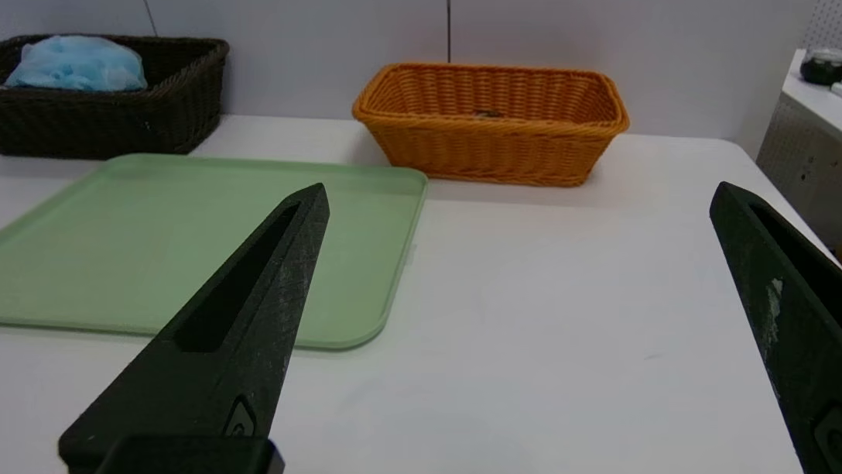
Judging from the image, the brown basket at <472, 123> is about 27.0 centimeters long.
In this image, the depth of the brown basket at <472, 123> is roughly 50.1 centimeters.
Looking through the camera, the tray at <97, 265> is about 43.2 centimeters away.
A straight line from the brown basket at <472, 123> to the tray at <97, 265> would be 35.9 centimeters long.
